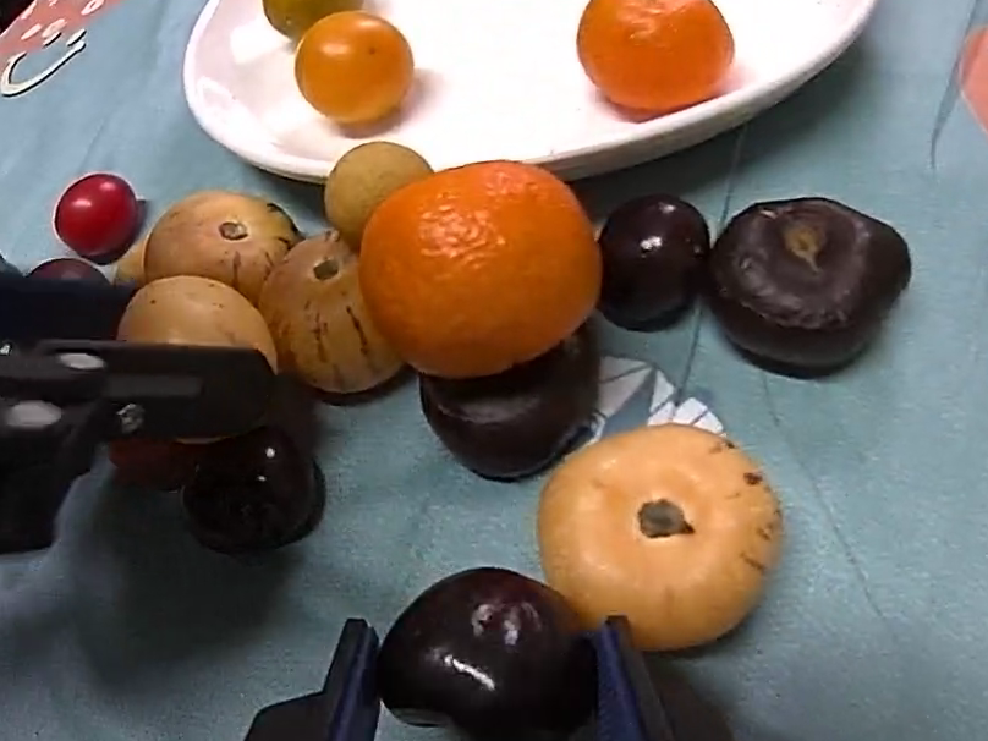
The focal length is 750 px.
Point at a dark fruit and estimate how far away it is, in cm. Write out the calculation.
Location: (490, 653)
Edges: (456, 729), (539, 584)
Span in pixels = √((539 - 456)² + (729 - 584)²) = 167 px
Real span ≈ 2.6 cm
Distance from the camera = focal length · real span / span in pixels = 750 · 2.6 / 167 = 11.7 cm
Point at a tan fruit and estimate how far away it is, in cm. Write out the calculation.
Location: (654, 526)
Edges: (540, 554), (781, 522)
Span in pixels = √((781 - 540)² + (554 - 522)²) = 243 px
Real span ≈ 4.5 cm
Distance from the camera = focal length · real span / span in pixels = 750 · 4.5 / 243 = 13.9 cm
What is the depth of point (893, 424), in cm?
15.4
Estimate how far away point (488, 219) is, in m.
0.13
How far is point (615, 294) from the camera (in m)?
0.17
